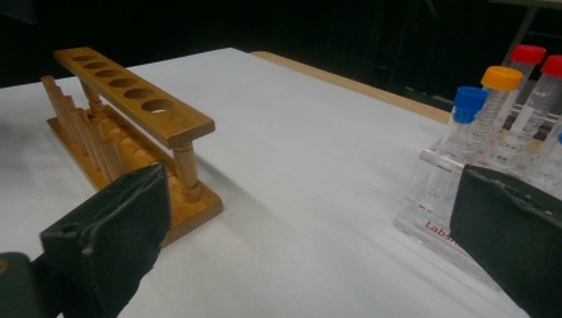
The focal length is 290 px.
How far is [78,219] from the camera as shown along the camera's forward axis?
0.187 ft

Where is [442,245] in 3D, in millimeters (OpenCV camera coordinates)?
(119, 64, 210)

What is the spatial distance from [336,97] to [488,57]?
6.228 ft

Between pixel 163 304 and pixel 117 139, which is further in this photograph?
pixel 117 139

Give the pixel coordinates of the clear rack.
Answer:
(438,212)

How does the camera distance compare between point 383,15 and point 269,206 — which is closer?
point 269,206

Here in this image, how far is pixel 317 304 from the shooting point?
0.590ft

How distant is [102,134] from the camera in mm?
212

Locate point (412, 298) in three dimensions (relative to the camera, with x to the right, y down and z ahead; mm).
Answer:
(86, 91, 185)

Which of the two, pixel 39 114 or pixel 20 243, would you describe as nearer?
pixel 20 243

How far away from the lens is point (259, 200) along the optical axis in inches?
10.09

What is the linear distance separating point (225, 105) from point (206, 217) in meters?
0.223

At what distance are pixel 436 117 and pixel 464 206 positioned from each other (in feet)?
1.425

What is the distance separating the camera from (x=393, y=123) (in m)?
0.390

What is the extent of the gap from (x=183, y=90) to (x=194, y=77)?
0.061 m

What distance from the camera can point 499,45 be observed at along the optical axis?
174.0cm

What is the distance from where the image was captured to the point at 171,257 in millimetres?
204

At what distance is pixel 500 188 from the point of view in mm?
70
